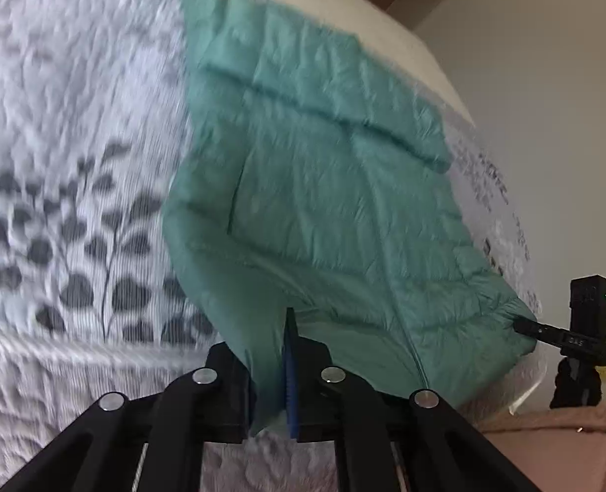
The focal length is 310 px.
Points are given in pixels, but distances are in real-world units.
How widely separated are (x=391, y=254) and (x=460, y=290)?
11.5 centimetres

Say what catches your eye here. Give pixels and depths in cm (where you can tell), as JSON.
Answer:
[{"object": "white wall", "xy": [564, 99]}, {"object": "white leaf-print quilt", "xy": [19, 124], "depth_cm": 14.3}, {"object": "teal quilted jacket", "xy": [316, 198], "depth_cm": 26.9}]

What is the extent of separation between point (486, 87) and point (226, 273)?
183.3cm

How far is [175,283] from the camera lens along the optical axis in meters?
0.20

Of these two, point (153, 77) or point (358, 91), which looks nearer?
point (153, 77)

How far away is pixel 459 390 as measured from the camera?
25.7 centimetres

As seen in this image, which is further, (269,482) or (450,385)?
(450,385)

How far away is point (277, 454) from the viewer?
0.584 ft

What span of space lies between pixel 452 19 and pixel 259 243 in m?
2.25

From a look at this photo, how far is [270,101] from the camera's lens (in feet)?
0.94

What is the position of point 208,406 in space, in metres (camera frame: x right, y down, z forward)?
(-0.024, 0.044, 0.072)

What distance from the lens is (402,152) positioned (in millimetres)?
396

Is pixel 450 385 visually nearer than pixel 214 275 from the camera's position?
No

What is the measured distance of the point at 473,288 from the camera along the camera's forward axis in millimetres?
343

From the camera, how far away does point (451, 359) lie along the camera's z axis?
0.27 meters

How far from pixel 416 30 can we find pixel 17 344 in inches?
105.26

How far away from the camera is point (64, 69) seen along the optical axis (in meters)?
0.18

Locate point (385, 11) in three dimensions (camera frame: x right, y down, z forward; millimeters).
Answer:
(853, -2184, 2182)
